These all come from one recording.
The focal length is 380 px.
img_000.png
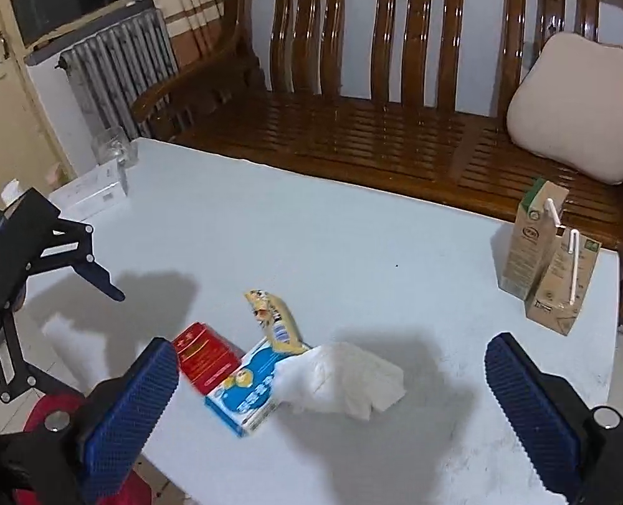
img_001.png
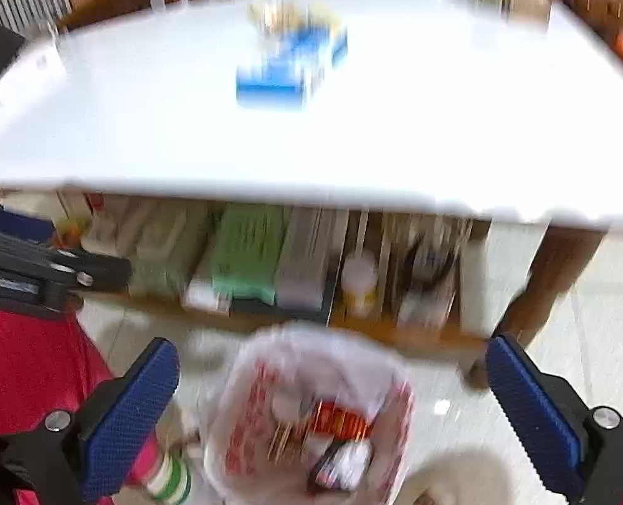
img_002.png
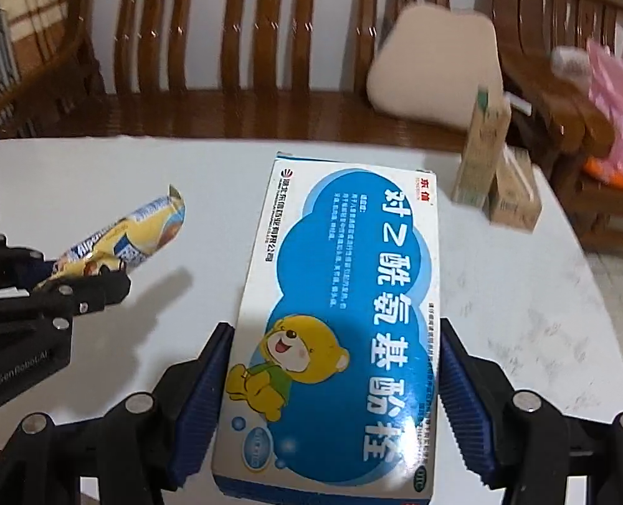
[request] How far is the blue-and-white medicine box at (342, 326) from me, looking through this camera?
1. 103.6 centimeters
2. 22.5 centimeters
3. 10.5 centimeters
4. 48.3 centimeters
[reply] 3
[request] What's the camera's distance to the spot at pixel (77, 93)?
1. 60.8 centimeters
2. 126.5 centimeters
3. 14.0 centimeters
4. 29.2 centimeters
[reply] 2
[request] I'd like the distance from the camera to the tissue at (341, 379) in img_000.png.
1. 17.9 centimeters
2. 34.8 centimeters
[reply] 2
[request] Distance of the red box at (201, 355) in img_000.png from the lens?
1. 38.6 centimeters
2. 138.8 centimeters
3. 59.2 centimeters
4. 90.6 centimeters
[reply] 1
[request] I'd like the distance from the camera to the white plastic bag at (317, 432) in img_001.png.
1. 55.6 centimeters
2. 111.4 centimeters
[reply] 1
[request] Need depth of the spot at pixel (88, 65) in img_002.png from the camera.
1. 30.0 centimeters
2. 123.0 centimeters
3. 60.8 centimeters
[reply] 2
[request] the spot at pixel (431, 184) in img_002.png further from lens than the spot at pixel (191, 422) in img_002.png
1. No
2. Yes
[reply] 2
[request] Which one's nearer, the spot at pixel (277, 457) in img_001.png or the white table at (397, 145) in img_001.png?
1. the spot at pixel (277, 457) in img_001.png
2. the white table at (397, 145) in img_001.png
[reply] 2
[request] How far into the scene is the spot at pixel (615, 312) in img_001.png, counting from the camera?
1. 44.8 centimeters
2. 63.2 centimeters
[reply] 2
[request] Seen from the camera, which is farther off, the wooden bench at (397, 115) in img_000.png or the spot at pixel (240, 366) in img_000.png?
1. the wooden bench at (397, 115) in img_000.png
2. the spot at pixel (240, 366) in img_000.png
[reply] 1
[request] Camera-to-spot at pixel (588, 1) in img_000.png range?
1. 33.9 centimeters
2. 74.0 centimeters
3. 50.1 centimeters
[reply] 2
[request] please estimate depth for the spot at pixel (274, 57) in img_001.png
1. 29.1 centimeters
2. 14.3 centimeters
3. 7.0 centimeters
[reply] 1
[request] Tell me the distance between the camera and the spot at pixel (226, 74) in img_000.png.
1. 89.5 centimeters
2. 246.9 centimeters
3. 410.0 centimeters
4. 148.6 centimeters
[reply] 4
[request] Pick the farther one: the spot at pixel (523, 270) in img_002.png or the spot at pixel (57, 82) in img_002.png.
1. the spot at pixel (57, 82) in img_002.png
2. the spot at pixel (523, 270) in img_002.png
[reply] 1
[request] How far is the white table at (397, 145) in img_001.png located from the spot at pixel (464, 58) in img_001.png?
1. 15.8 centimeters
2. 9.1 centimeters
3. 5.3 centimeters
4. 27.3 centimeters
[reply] 1
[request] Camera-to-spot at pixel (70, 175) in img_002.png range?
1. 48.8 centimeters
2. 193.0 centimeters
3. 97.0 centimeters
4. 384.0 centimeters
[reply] 1
